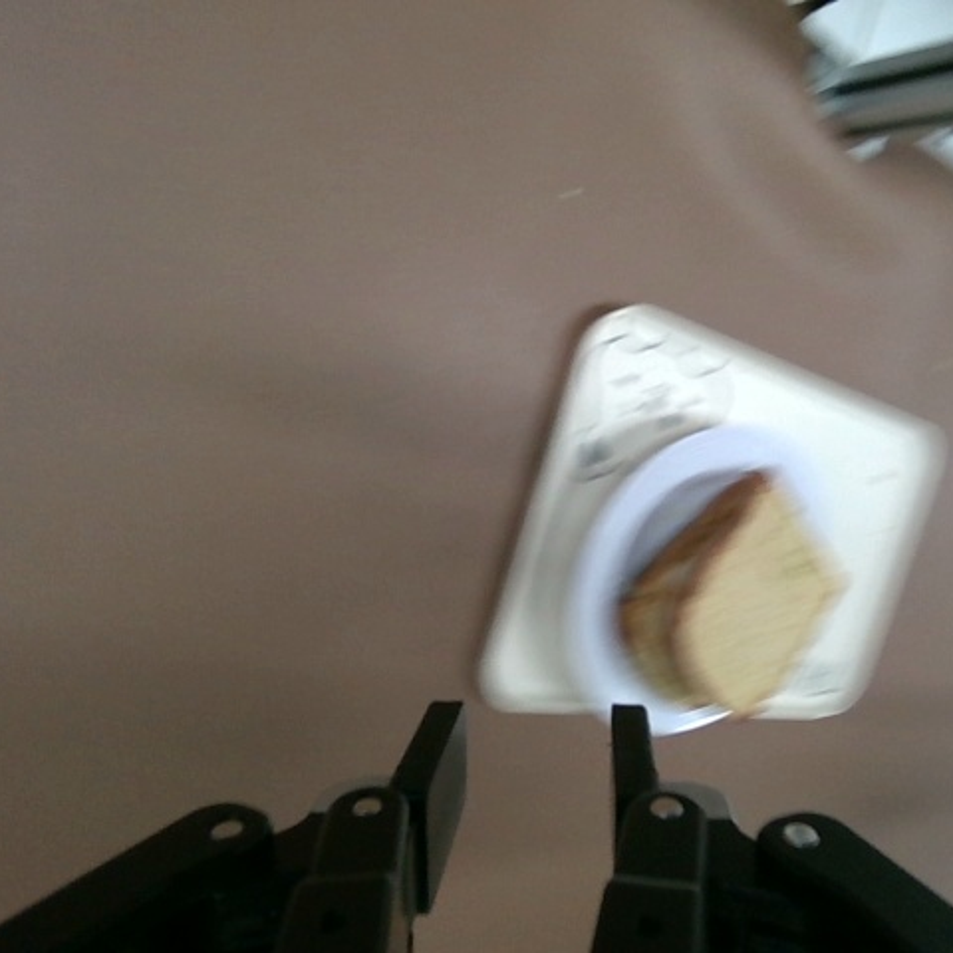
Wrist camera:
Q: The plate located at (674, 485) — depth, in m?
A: 0.536m
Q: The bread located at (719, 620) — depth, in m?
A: 0.494m
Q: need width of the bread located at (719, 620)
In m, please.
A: 0.149m
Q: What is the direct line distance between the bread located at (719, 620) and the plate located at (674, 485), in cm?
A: 9.9cm
